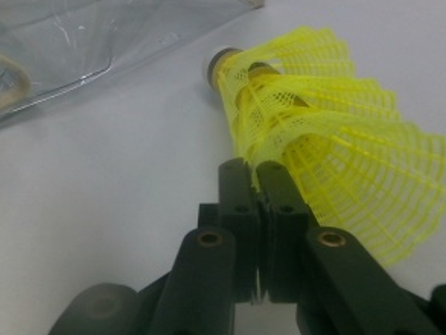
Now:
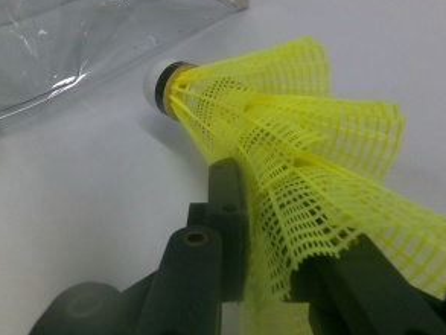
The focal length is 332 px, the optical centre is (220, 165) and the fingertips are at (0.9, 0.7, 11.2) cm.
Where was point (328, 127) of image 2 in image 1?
[338, 102]
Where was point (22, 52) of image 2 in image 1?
[62, 43]
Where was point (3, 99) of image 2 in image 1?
[43, 85]
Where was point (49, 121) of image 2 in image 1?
[84, 104]
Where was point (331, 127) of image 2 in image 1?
[340, 102]
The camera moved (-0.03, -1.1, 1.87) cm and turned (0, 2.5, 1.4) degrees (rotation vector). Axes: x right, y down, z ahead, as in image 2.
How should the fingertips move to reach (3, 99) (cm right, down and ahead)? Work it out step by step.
In image 1: (43, 85)
Lens distortion: small
Without the rotation = (43, 85) rotated by (0, -2.5, -1.4) degrees = (22, 88)
Parallax in x = 22 - 3 = 19 px
Pixels from centre = 22 - 220 = -198 px
Depth = (focal length · move right - pixels from centre · move ahead) / parallax = (332 · (-0.03) - (-198) · 1.87) / 19 = (-9.96 - (-370.26)) / 19 = 360.3 / 19 = 19.0 cm
Right of the camera ≈ -12.6 cm
Down from the camera ≈ -3.8 cm
Offset = (right, down, depth) - fingertips = (-12.6, -3.8, 19.0) - (0.9, 0.7, 11.2) = (-13.5, -4.5, 7.8) cm
Between the fingers? no
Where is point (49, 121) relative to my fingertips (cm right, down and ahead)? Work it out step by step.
In image 1: (84, 104)
Lens distortion: small
Without the rotation = (84, 104) rotated by (0, -2.5, -1.4) degrees = (65, 106)
Parallax in x = 65 - 49 = 16 px
Pixels from centre = 65 - 220 = -155 px
Depth = (focal length · move right - pixels from centre · move ahead) / parallax = (332 · (-0.03) - (-155) · 1.87) / 16 = (-9.96 - (-289.85)) / 16 = 279.89 / 16 = 17.5 cm
Right of the camera = (x - centre x) · depth / focal length = (49 - 220) · 17.5 / 332 = -9.0 cm
Down from the camera = (y - centre y) · depth / focal length = (121 - 165) · 17.5 / 332 = -2.3 cm
Offset = (right, down, depth) - fingertips = (-9.0, -2.3, 17.5) - (0.9, 0.7, 11.2) = (-9.9, -3.0, 6.3) cm
Between the fingers? no
